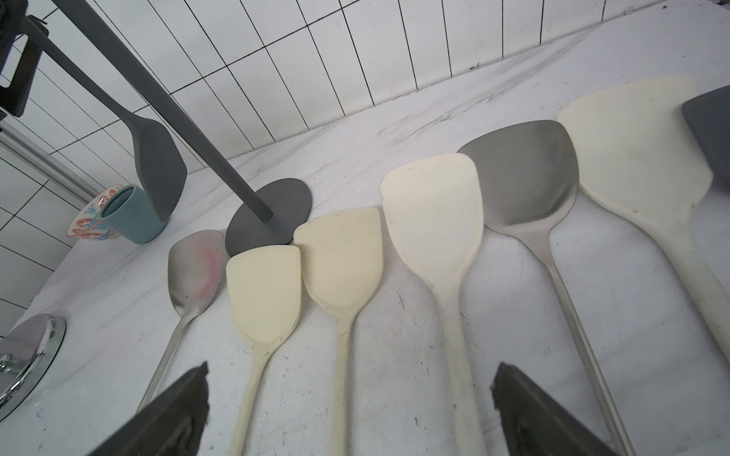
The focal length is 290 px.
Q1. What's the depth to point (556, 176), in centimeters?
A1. 25.1 centimeters

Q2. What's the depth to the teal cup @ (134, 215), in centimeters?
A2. 45.0 centimeters

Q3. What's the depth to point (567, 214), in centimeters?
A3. 25.5 centimeters

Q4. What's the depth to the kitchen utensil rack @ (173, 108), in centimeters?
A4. 27.3 centimeters

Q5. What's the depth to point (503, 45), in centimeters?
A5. 43.0 centimeters

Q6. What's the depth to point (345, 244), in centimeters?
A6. 28.7 centimeters

